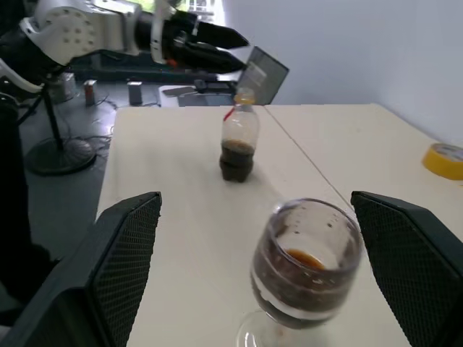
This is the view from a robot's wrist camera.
- From the camera's view, does the yellow tape roll at pixel [443, 159] sit to the right or to the left of the drink at pixel [236, 163]?
= right
- Which way must the yellow cap at pixel [244, 100] move to reach the yellow tape roll at pixel [443, 159], left or right?
= right
- Does the drink at pixel [236, 163] span less than 3.5 cm in width?
= Nope
- To place the yellow tape roll at pixel [443, 159] at the yellow cap at pixel [244, 100], would a person move it down or up in the picture?
= up
